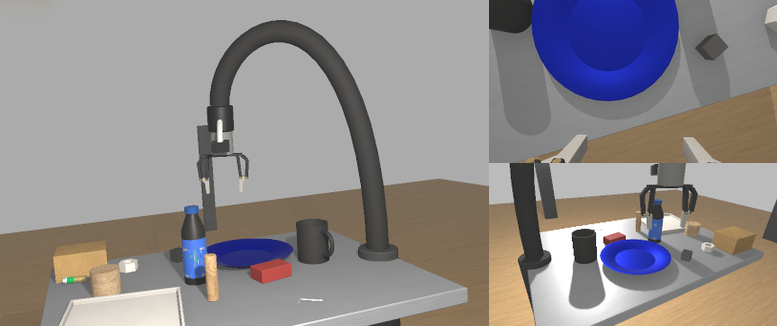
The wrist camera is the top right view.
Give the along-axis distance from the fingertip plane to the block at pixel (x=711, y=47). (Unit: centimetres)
Looking down the gripper's axis, the fingertips are behind the block at pixel (x=711, y=47) by 11.9 centimetres.
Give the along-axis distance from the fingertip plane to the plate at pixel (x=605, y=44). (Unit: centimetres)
Looking down the gripper's axis, the fingertips are behind the plate at pixel (x=605, y=44) by 14.0 centimetres.
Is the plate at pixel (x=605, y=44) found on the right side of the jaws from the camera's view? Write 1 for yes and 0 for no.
0
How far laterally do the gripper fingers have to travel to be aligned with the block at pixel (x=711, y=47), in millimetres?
The arm's lateral step to align the jaws with the block at pixel (x=711, y=47) is 114 millimetres right.
